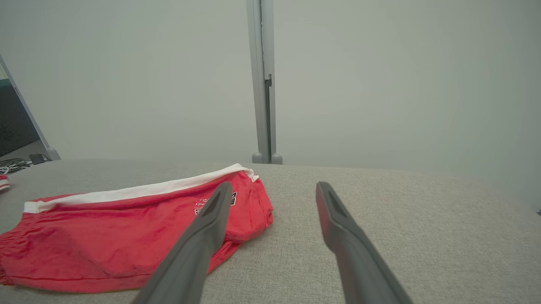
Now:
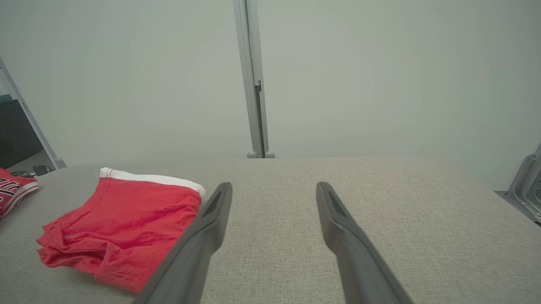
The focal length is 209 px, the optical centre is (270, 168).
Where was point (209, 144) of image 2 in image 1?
[210, 142]
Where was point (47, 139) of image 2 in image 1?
[40, 128]
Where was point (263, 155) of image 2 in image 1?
[270, 157]
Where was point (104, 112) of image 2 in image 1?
[99, 102]
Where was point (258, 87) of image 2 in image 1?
[268, 81]
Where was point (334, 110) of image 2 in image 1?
[352, 111]
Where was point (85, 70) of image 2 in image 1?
[80, 55]
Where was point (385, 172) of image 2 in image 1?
[421, 192]
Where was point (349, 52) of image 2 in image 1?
[375, 45]
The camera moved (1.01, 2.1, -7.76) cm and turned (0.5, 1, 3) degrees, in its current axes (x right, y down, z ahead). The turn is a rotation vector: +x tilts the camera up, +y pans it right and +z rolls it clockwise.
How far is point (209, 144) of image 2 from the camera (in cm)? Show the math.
In image 1: (210, 142)
Lens distortion: small
Without the rotation = (210, 142) rotated by (-0.5, -1, -3) degrees = (205, 147)
Parallax in x = 205 − 209 = -4 px, too small to triangulate
Depth ≈ 85.6 cm
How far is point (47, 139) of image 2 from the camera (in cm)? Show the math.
In image 1: (40, 128)
Lens distortion: too large to triangulate
Depth ≈ 93.4 cm
